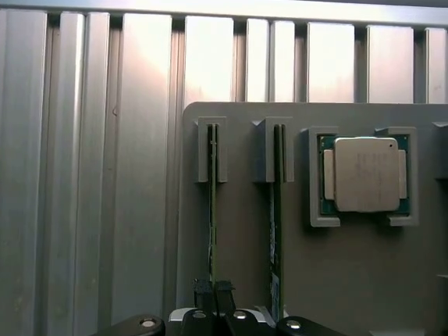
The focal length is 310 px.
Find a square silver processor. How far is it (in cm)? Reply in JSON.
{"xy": [365, 160], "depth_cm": 17.6}
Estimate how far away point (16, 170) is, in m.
0.19
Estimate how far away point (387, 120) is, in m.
0.19
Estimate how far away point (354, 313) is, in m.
0.19
